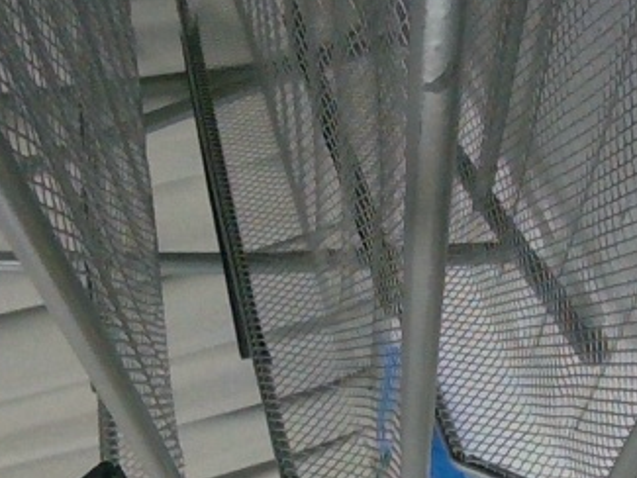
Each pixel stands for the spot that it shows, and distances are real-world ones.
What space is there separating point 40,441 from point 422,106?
0.695m

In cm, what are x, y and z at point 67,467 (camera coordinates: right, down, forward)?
(-23.9, 21.8, 73.9)

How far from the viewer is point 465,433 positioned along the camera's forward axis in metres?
0.261

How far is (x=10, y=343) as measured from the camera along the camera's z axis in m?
0.614

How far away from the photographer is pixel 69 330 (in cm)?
12.5

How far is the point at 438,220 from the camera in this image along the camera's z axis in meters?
0.112

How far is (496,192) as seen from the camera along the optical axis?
343 mm

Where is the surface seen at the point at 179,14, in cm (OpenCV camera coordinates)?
(-7.7, -12.5, 44.9)

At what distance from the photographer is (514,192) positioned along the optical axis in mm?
326

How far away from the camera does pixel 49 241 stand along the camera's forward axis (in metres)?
0.110

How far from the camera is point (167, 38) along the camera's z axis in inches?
17.40

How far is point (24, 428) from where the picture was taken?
2.276 feet

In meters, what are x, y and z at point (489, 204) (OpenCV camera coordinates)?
(0.072, -0.014, 0.326)
